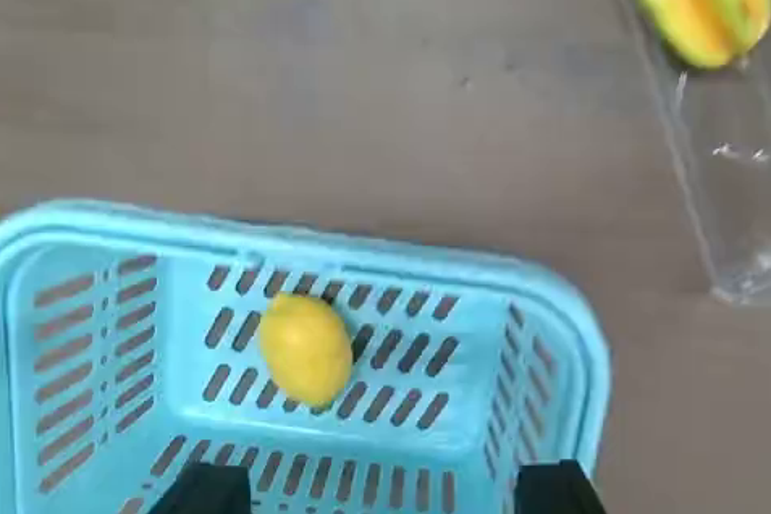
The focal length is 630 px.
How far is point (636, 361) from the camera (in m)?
0.508
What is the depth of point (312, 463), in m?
0.496
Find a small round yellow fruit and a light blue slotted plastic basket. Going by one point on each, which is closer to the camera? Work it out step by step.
Small round yellow fruit: at (306, 346), depth ≈ 45.6 cm
Light blue slotted plastic basket: at (0, 419), depth ≈ 34.3 cm
Depths: 34.3 < 45.6
Answer: light blue slotted plastic basket
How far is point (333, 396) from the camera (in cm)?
48.6
